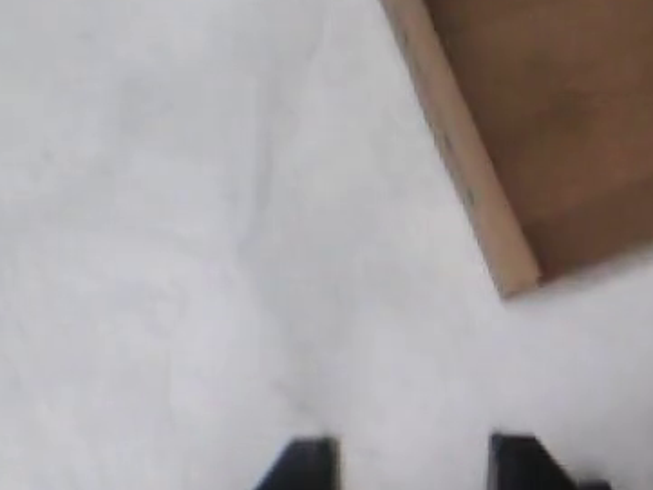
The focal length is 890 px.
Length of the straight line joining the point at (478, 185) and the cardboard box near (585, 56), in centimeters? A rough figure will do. They're about 9 cm apart.
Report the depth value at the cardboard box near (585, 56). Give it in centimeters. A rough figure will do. Depth: 35 cm.
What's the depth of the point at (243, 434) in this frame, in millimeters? It's about 335 mm away.
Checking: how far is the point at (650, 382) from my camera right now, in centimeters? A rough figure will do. Estimated at 33 cm.
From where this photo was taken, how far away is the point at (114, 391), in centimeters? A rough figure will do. Around 34 cm.
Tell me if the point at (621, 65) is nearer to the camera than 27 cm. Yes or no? no
